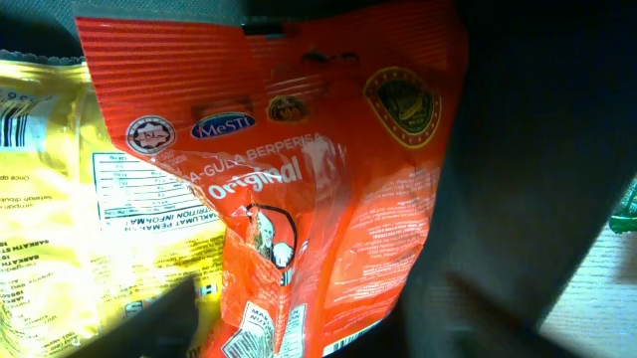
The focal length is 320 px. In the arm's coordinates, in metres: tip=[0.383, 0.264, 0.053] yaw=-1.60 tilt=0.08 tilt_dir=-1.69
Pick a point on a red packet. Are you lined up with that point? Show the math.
Red packet: at (299, 169)
Spot straight below the gripper: (313, 281)
Offset right in the image ≈ -0.003 m
Offset up in the image ≈ 0.037 m
Image right, in the arm's axes = (cos(yaw), sin(yaw)) = (cos(-1.60), sin(-1.60)) = (-0.029, -1.000)
Image up, in the arm's axes = (-sin(yaw), cos(yaw)) = (1.000, -0.029)
Move = offset right · image right + offset up · image up = -0.003 · (-0.029, -1.000) + 0.037 · (1.000, -0.029) = (0.037, 0.002) m
Target = tip + move = (0.383, 0.264) + (0.037, 0.002) = (0.420, 0.266) m
Length of the move = √(0.037² + 0.002²) = 0.037 m
Lined up (within 0.02 m)? 0.037 ≥ 0.02, so no
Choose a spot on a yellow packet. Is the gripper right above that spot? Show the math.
Yellow packet: at (90, 209)
Spot straight below the gripper: (313, 281)
Offset right in the image ≈ -0.072 m
Offset up in the image ≈ 0.018 m
Image right, in the arm's axes = (cos(yaw), sin(yaw)) = (cos(-1.60), sin(-1.60)) = (-0.029, -1.000)
Image up, in the arm's axes = (-sin(yaw), cos(yaw)) = (1.000, -0.029)
Move = offset right · image right + offset up · image up = -0.072 · (-0.029, -1.000) + 0.018 · (1.000, -0.029) = (0.020, 0.071) m
Target = tip + move = (0.383, 0.264) + (0.020, 0.071) = (0.403, 0.335) m
Length of the move = √(0.020² + 0.071²) = 0.074 m
Lined up (within 0.02 m)? 0.074 ≥ 0.02, so no
